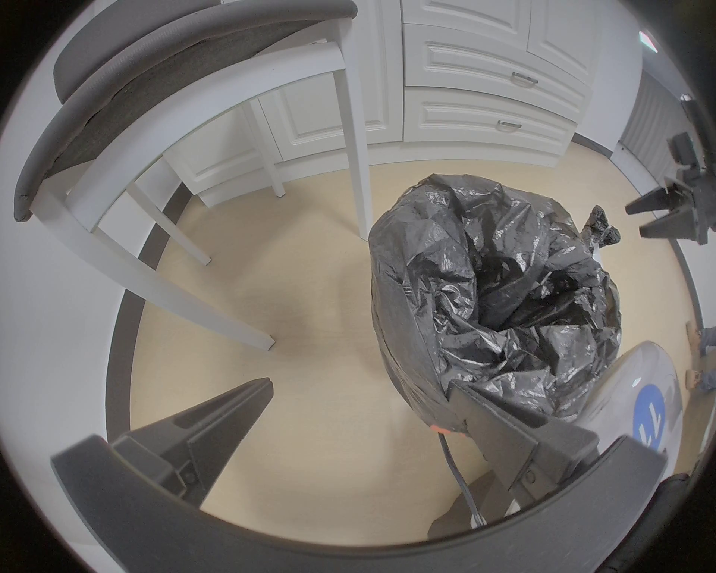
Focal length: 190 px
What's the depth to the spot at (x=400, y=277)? 121 millimeters
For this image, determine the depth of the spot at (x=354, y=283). 415 millimeters
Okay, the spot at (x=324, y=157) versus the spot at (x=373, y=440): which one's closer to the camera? the spot at (x=373, y=440)
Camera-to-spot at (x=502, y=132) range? 472 millimeters
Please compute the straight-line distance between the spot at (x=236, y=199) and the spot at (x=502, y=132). 1034 millimeters
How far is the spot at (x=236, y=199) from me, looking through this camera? 643 millimeters
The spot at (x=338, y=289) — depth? 413 millimeters
